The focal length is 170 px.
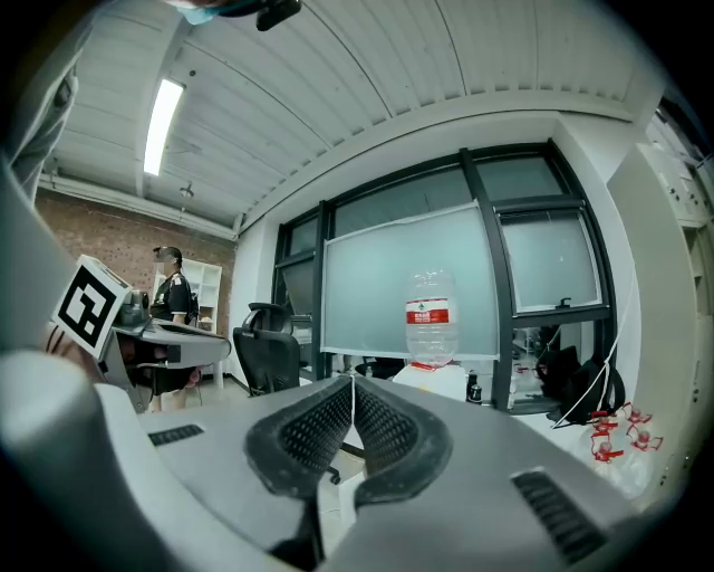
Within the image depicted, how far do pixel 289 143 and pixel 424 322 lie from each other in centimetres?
201.6

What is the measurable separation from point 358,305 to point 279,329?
86.6 cm

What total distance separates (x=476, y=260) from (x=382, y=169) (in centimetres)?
122.7

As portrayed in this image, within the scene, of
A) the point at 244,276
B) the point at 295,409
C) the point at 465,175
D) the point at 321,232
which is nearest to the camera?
the point at 295,409

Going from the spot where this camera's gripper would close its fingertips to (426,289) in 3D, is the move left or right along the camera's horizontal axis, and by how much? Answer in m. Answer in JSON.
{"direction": "right", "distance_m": 0.287}

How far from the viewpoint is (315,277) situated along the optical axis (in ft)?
5.809

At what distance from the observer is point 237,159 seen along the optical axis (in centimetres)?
137.3

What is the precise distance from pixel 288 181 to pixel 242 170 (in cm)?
58.7

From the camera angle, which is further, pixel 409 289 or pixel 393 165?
pixel 393 165

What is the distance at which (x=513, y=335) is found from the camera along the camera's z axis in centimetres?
85.2

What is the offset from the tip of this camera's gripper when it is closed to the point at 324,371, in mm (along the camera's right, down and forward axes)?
(-351, 793, 1574)

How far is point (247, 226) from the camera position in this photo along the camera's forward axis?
2.384m

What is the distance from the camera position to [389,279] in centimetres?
141.8

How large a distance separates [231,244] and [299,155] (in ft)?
6.580

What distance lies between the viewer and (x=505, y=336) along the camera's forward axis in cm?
86.7

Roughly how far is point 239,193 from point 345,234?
67.26 inches

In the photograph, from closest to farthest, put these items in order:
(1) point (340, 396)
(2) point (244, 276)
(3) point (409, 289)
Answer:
1. (1) point (340, 396)
2. (3) point (409, 289)
3. (2) point (244, 276)

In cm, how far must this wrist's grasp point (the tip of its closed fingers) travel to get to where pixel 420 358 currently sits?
65.5

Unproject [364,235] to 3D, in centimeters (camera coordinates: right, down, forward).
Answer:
(6.2, -54.9, 160.7)

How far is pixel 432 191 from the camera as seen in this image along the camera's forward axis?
1.364 m

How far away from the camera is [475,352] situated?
101.2 cm

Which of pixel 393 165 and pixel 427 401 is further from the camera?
pixel 393 165

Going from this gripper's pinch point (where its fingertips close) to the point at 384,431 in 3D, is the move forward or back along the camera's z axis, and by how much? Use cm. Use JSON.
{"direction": "back", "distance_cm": 3.6}

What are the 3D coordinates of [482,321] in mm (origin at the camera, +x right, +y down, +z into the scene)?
(866, 207, 1017)

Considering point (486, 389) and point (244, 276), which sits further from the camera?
point (244, 276)

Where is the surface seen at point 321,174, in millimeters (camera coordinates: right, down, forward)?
(-382, -1237, 1573)

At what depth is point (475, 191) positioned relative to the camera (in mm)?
1060
